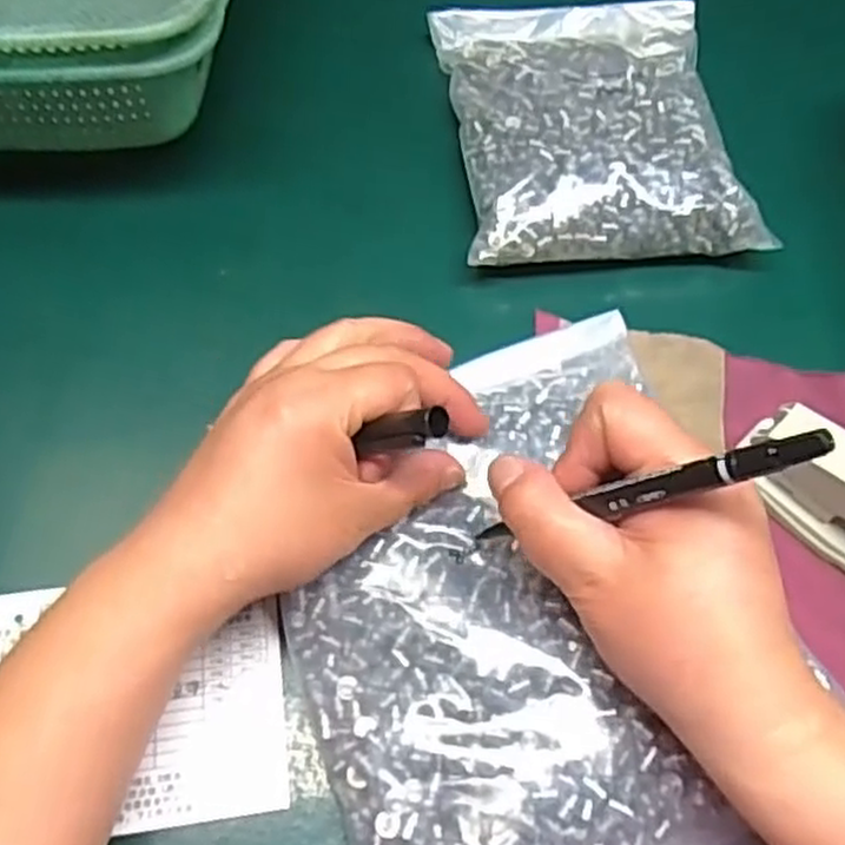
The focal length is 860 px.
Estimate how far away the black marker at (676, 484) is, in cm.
26.0
